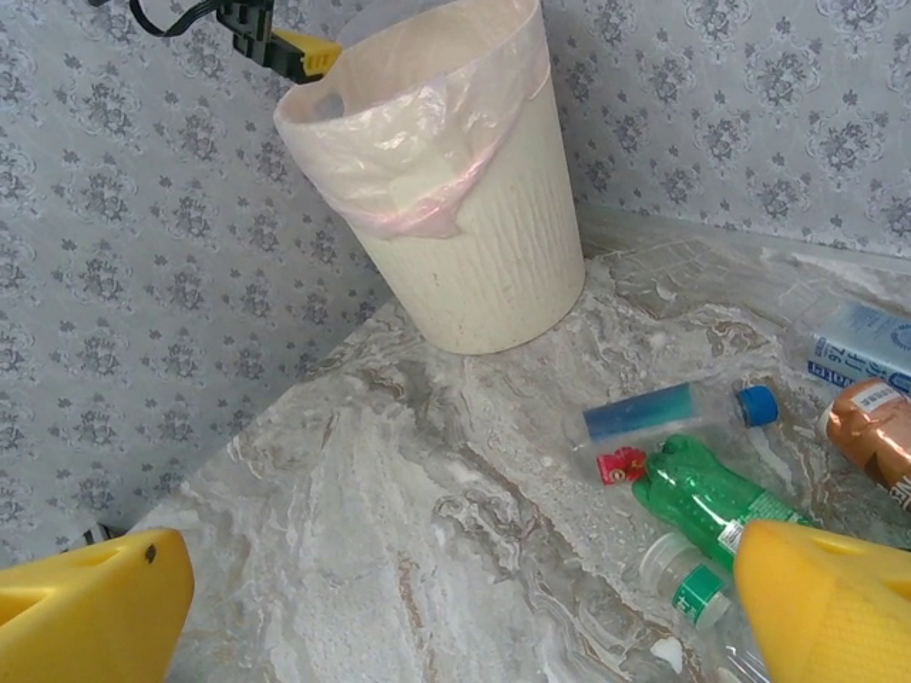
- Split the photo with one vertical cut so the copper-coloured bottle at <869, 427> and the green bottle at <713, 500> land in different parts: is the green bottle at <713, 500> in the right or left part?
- left
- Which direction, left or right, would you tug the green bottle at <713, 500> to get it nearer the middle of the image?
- left
